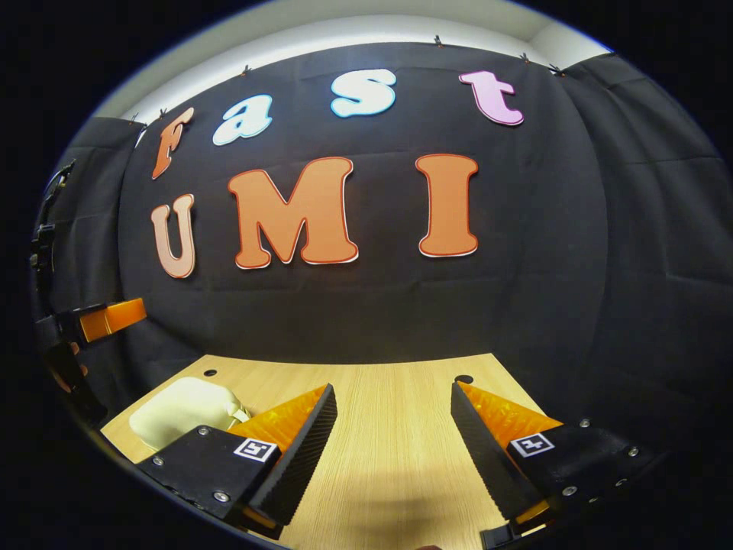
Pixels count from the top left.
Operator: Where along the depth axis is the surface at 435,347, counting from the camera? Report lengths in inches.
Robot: 26.8
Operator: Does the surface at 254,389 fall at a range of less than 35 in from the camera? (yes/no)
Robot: Yes.
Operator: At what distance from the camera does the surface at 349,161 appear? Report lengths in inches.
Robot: 20.7
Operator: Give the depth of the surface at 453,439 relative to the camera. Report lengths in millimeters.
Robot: 358
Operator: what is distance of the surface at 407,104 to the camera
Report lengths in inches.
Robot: 18.8
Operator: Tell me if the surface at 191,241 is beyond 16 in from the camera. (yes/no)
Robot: Yes.
